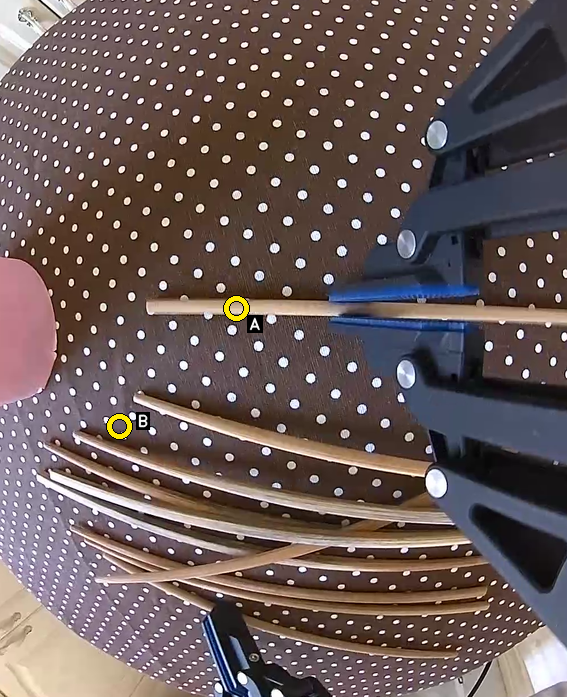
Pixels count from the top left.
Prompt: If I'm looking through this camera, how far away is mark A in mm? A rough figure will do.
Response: about 128 millimetres

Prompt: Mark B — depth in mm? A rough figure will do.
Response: about 142 millimetres

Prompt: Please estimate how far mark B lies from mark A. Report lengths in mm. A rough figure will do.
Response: about 76 millimetres

